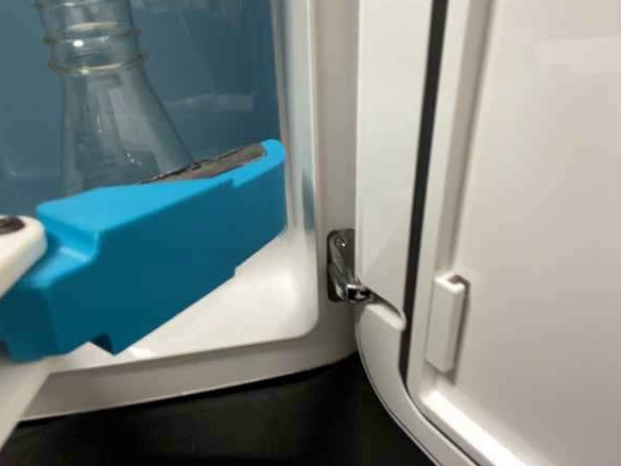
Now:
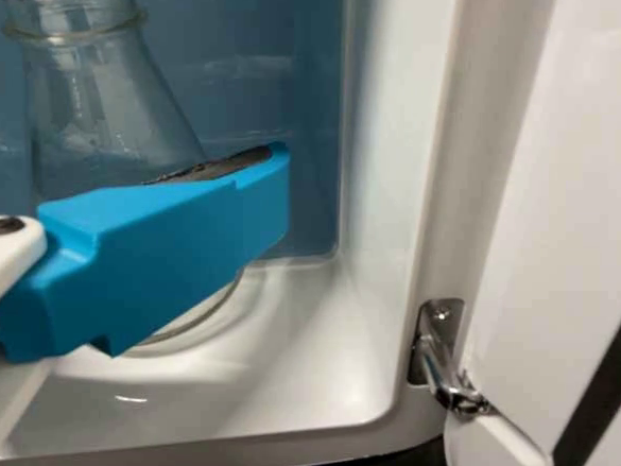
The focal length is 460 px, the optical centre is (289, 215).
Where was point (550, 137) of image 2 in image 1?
[369, 108]
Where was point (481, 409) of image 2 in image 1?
[368, 298]
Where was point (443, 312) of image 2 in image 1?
[343, 240]
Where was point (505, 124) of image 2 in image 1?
[352, 106]
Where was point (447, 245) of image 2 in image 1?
[336, 189]
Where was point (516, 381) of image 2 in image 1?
[380, 268]
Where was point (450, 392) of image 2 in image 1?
[347, 288]
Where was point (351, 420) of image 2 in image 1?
[292, 334]
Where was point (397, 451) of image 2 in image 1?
[330, 364]
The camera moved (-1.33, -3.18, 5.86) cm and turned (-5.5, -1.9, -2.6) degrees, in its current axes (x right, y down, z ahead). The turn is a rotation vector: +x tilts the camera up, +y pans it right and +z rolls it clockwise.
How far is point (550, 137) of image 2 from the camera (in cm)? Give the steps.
Same point in image 1: (369, 108)
Lens distortion: small
Without the rotation = (369, 108) rotated by (5.5, 1.9, 2.6) degrees = (393, 64)
Disparity in x = 393 - 550 = -157 px
Pixels from centre = 393 - 289 = 104 px
Depth = (focal length * move right - pixels from centre * move ahead) / disparity = (460 * (-1.33) - 104 * 5.86) / (-157) = (-611.8 - 609.44) / (-157) = -1221.24 / (-157) = 7.8 cm
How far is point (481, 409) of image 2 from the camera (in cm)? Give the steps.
Same point in image 1: (368, 298)
Lens distortion: small
Without the rotation = (368, 298) rotated by (5.5, 1.9, 2.6) degrees = (380, 257)
Disparity in y = 257 - 409 = -152 px
Pixels from centre = 257 - 215 = 42 px
Depth = (focal length * move down - pixels from centre * move ahead) / disparity = (460 * (-3.18) - 42 * 5.86) / (-152) = (-1462.8 - 246.12) / (-152) = -1708.92 / (-152) = 11.2 cm
